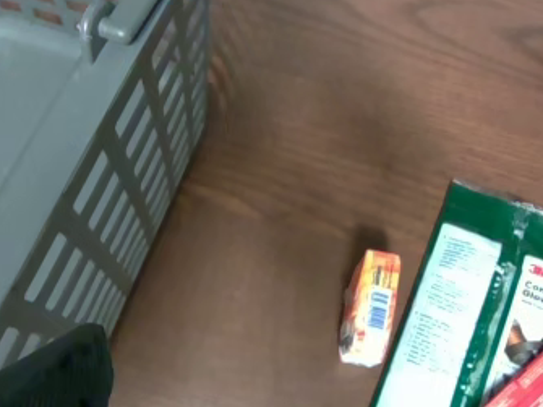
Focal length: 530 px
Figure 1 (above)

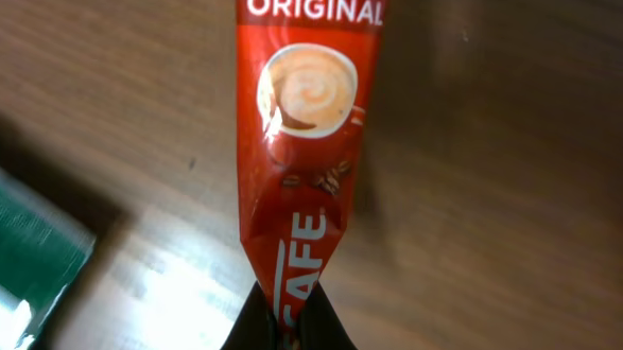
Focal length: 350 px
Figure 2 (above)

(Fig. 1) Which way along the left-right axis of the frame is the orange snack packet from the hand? right
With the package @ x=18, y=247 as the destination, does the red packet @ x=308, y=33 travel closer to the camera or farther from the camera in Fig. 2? farther
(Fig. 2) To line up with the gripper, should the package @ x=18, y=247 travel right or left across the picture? right
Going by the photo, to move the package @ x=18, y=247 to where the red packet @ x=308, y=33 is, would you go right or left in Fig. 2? right
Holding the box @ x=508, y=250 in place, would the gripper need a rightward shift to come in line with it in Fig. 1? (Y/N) Y
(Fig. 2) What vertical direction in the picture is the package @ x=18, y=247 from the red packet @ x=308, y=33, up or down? down
